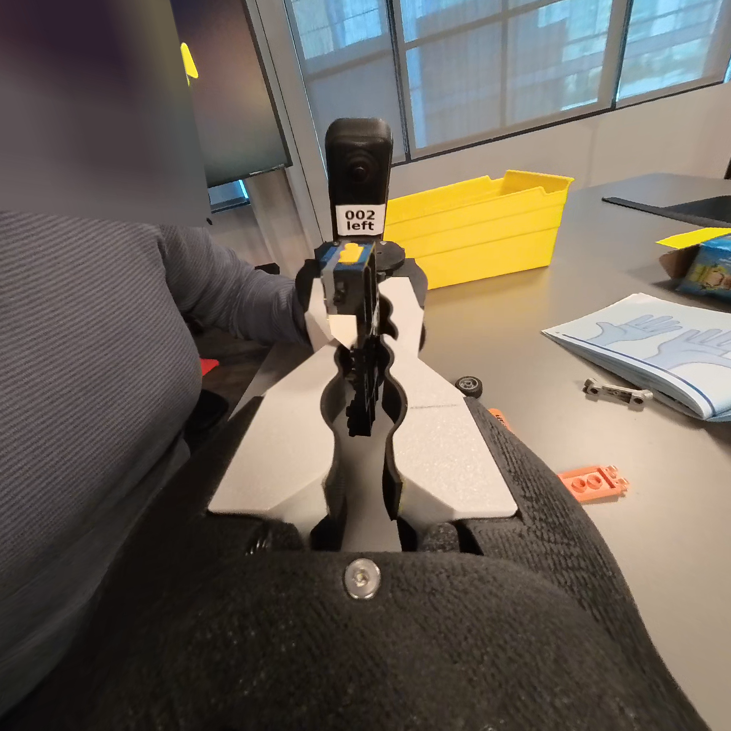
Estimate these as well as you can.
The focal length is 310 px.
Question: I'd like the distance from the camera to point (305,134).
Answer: 250.7 centimeters

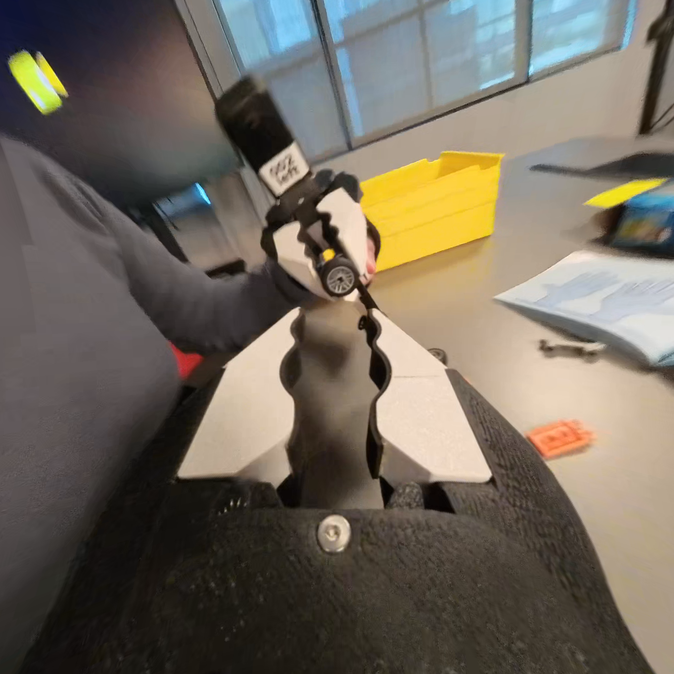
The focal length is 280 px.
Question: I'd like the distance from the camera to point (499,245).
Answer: 38.8 centimeters

